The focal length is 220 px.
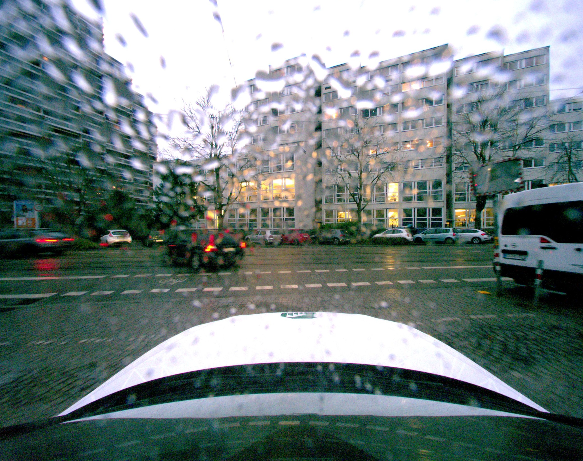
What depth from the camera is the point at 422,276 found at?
282 inches

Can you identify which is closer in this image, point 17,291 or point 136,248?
point 17,291

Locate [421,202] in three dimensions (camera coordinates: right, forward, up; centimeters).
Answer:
(1747, 3028, 359)

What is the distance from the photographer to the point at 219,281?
7.11 meters

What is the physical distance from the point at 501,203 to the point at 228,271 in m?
8.68

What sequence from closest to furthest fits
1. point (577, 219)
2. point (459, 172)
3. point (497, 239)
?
1. point (577, 219)
2. point (497, 239)
3. point (459, 172)

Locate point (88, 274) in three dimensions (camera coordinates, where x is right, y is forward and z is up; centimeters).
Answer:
(-741, 781, -158)

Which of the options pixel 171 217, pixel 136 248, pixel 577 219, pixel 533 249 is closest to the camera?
pixel 577 219

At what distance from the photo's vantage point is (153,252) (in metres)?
18.1

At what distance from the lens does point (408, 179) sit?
3082cm

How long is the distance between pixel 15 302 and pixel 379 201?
3387 centimetres

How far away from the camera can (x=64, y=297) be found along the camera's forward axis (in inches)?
220

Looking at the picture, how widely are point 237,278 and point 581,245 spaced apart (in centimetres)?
816

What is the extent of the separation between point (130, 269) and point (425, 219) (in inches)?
1291

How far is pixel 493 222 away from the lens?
5.09 meters

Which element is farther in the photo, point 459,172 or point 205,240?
point 459,172

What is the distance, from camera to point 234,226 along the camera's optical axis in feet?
96.0

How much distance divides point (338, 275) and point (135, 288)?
619 centimetres

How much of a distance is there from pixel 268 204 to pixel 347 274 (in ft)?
75.2

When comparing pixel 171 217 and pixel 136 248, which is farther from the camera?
pixel 171 217

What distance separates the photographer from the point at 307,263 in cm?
964

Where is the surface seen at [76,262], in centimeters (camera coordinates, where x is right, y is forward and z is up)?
(-1048, 1045, -156)

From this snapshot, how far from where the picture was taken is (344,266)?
29.0 feet
